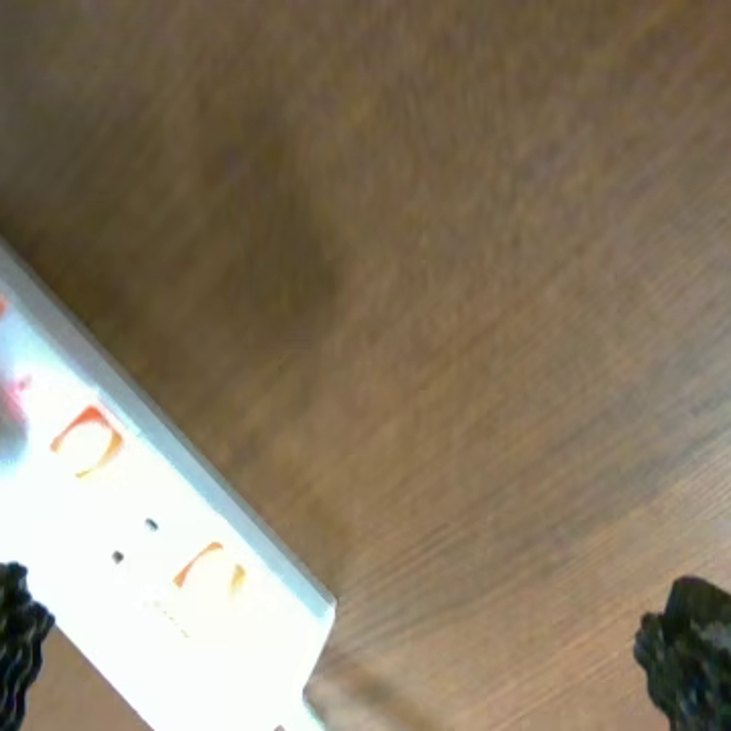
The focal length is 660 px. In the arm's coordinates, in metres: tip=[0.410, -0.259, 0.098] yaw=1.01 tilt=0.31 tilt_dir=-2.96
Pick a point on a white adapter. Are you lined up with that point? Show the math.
White adapter: at (47, 476)
Where the gripper would land: (430, 411)
Error right in the picture ≈ -0.111 m
Error up in the picture ≈ -0.020 m
Picture right, in the arm's axes = (cos(yaw), sin(yaw)) = (cos(1.01), sin(1.01)) = (0.532, 0.847)
Picture up, in the arm's axes = (-sin(yaw), cos(yaw)) = (-0.847, 0.532)
Move = error right * picture right + error up * picture up = -0.111 * (0.532, 0.847) + (-0.020) * (-0.847, 0.532) = (-0.042, -0.105) m
New position = tip + move = (0.410, -0.259) + (-0.042, -0.105) = (0.368, -0.364) m
Distance to move = sqrt((-0.042)^2 + (-0.105)^2) = 0.113 m
Lined up (within 0.02 m)? 0.113 >= 0.02, so no
